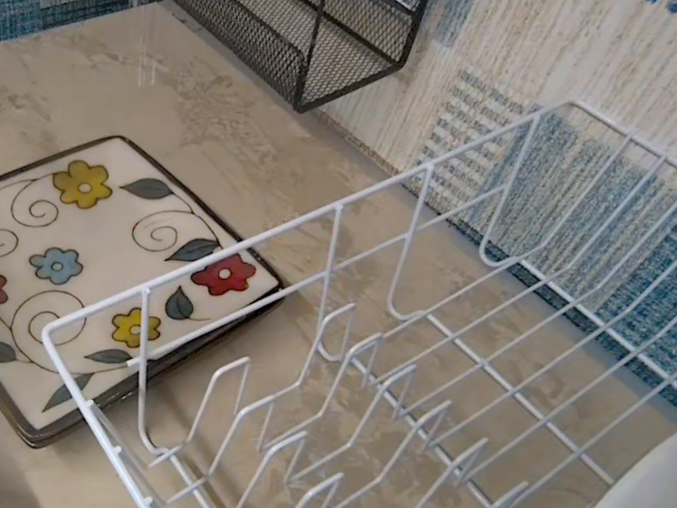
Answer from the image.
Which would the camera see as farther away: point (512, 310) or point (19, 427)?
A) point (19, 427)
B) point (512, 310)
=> B) point (512, 310)
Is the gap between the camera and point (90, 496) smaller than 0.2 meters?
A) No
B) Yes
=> A) No
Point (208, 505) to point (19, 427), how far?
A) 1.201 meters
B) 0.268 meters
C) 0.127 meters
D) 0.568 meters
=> C) 0.127 meters
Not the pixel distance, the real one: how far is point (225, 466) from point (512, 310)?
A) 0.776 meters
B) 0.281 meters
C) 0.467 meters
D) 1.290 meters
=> B) 0.281 meters
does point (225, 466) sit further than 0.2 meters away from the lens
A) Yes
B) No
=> A) Yes
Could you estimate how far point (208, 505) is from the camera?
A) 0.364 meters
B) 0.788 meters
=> A) 0.364 meters
